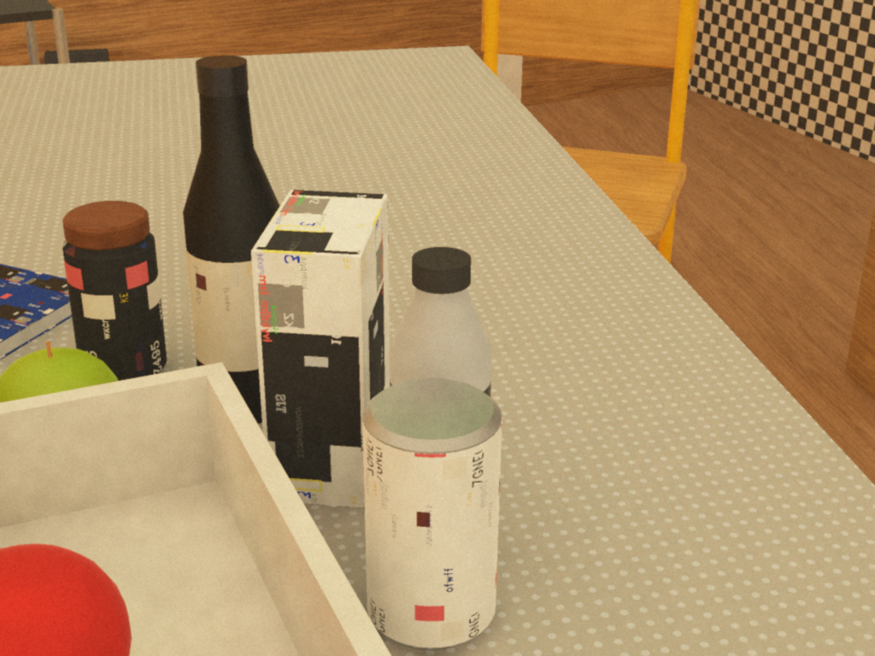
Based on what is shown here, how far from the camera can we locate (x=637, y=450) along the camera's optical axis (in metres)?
0.785

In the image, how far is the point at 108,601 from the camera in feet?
1.659

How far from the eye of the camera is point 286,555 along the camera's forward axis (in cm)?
59.7

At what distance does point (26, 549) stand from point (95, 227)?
1.112ft

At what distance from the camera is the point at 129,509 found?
719 millimetres

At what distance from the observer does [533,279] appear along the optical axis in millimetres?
1018

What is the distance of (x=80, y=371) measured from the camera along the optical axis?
0.733 m

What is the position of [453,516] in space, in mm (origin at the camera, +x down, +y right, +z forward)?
(88, 7, 579)

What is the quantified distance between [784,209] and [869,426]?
1.190m

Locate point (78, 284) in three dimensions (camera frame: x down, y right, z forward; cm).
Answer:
(-2.9, -23.6, 81.8)

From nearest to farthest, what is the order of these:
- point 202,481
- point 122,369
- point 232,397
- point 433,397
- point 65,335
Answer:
point 433,397, point 232,397, point 202,481, point 122,369, point 65,335

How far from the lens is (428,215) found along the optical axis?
1145mm

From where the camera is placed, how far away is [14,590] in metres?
0.484

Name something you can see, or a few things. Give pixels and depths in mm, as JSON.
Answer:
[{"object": "box", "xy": [322, 336], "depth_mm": 678}, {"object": "jar", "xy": [114, 287], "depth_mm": 815}]

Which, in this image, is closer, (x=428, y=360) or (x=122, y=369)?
(x=428, y=360)

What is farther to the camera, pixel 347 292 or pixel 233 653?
pixel 347 292

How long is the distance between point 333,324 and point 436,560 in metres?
0.151

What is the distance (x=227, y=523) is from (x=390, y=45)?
3512mm
